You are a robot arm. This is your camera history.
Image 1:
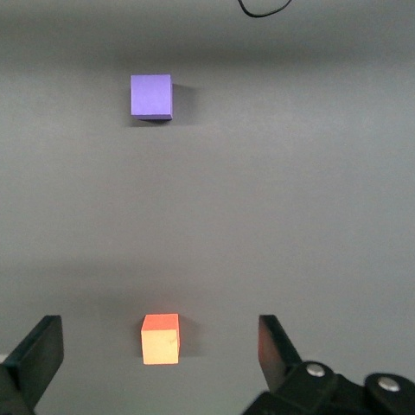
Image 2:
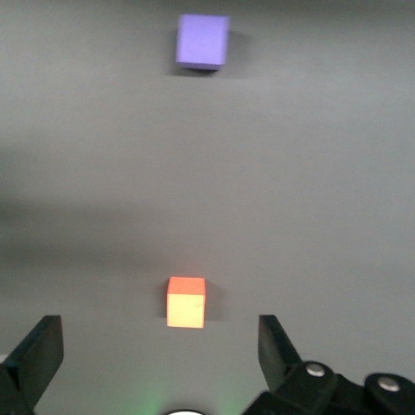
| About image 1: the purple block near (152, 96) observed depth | 516 mm. |
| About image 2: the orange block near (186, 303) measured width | 65 mm. |
